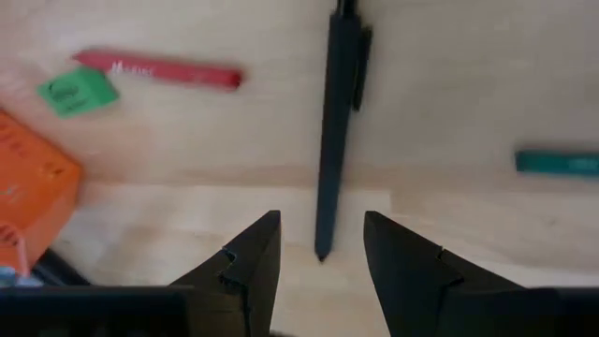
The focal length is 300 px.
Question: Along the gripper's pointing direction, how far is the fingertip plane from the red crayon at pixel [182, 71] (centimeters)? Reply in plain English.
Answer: The gripper's remaining advance to be level with the red crayon at pixel [182, 71] is 3.7 centimeters.

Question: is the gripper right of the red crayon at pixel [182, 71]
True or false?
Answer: true

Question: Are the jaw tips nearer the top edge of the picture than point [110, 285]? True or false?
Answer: True.

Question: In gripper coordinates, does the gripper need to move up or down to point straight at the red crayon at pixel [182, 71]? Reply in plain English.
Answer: To aim directly at the red crayon at pixel [182, 71], the end effector must shift, in its own frame, up.

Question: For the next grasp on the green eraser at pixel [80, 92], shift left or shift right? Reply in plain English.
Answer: Aligning the TCP with the green eraser at pixel [80, 92] requires a shift to the left.

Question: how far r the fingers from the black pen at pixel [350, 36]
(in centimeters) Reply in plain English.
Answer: The distance separating the black pen at pixel [350, 36] from the fingertips is 6.2 centimeters.

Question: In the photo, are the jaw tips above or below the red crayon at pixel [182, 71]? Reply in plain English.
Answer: In the photo, the jaw tips are below the red crayon at pixel [182, 71].

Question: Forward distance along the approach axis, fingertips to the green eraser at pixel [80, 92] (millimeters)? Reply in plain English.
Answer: Ignoring sideways offset, the green eraser at pixel [80, 92] is ahead of the fingertips along the gripper's pointing direction by 64 millimeters.

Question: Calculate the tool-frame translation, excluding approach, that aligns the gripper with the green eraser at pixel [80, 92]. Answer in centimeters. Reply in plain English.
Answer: Aligning the claw with the green eraser at pixel [80, 92] in gripper coordinates takes 12.3 centimeters left and 3.9 centimeters up.

